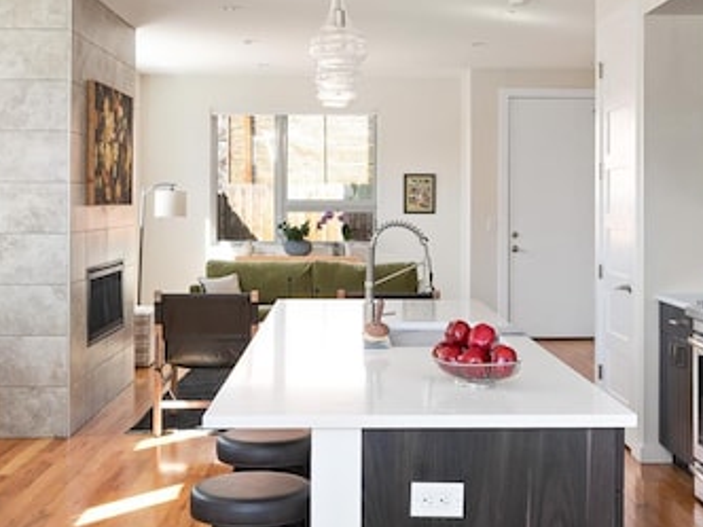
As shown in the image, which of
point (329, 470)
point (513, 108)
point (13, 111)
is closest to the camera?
point (329, 470)

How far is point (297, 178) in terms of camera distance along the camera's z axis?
32.9 ft

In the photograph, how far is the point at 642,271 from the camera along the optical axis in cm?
505

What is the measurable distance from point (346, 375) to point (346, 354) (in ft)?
1.32

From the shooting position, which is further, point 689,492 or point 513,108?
point 513,108

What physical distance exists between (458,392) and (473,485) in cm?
31

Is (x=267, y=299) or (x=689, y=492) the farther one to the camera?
(x=267, y=299)

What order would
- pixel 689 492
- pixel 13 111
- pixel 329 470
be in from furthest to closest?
pixel 13 111
pixel 689 492
pixel 329 470

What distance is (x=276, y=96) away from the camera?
32.4 ft

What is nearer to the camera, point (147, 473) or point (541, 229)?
point (147, 473)

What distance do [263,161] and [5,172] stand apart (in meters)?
4.52

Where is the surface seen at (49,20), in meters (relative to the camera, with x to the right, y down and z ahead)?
(-1.69, -1.36, 5.57)

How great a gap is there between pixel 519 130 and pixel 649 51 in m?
4.03

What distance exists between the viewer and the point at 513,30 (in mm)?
7158

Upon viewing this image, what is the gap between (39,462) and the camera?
5.23 m

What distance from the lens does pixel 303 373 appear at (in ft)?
9.30

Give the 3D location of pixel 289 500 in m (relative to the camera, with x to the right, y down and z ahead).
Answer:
(-0.15, 0.58, 2.48)

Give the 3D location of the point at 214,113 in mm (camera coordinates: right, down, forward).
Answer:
(-1355, -1498, 9901)

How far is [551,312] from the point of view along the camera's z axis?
914 centimetres

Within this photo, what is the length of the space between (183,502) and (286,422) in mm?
2477

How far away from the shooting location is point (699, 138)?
16.5 feet

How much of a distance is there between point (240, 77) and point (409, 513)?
8.02 meters

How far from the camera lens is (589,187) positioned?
8.93 metres
